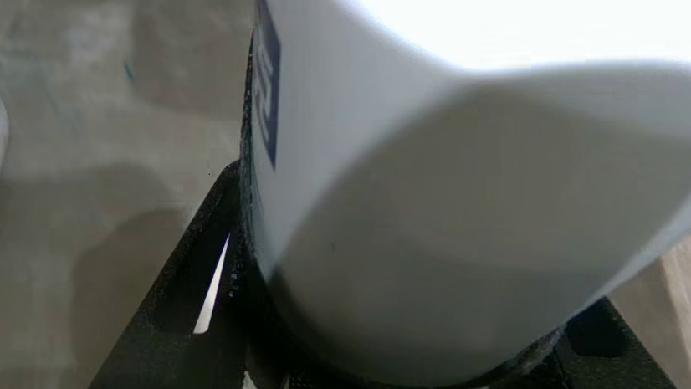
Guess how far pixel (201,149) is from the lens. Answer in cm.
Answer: 29.8 cm
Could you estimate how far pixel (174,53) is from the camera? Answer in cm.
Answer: 32.3 cm
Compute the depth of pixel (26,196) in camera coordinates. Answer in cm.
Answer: 26.3 cm
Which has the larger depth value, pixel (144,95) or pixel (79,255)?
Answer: pixel (144,95)
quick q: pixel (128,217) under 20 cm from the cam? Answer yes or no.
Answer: no
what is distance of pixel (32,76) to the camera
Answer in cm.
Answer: 29.4 cm
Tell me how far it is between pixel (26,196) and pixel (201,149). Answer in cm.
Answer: 9.2 cm
